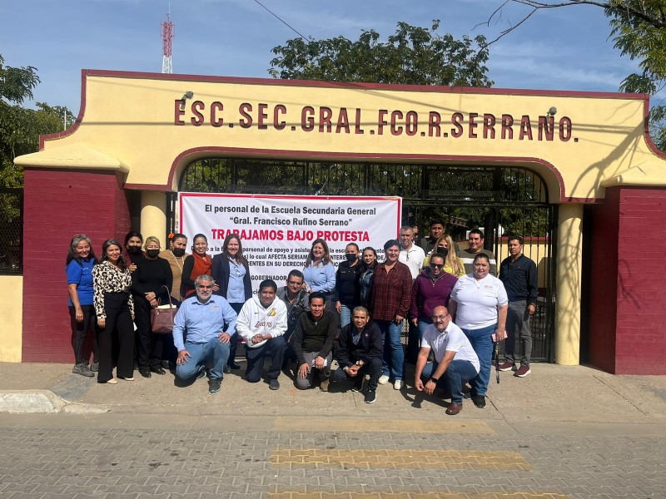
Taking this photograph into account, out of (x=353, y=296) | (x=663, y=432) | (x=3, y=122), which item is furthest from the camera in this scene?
(x=3, y=122)

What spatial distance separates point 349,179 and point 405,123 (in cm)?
115

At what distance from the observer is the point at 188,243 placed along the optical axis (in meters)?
7.69

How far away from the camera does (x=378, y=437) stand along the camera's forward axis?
536 cm

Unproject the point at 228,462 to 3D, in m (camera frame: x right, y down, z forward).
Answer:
(-0.84, 1.72, 4.63)

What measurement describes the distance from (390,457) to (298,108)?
4713 millimetres

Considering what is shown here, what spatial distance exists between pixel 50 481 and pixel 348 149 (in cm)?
520

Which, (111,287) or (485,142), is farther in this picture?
(485,142)

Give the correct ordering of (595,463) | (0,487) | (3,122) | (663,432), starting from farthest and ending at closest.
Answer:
1. (3,122)
2. (663,432)
3. (595,463)
4. (0,487)

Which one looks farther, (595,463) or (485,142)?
(485,142)

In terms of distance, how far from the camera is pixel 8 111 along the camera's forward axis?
13.7m

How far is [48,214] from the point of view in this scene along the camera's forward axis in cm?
721

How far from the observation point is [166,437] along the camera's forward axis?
521 cm

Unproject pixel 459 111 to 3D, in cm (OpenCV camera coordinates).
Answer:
(172, -188, 784)

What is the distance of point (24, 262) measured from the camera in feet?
23.7

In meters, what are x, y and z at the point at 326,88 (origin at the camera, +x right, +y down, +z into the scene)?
(-0.08, -2.17, 7.75)

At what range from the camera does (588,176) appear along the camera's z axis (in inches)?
311

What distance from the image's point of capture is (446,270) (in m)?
7.05

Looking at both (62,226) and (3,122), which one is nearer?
(62,226)

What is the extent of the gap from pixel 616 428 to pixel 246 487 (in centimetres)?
389

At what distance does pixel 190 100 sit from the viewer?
25.0 feet

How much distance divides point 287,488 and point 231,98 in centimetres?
521

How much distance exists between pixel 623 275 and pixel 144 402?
19.9 ft
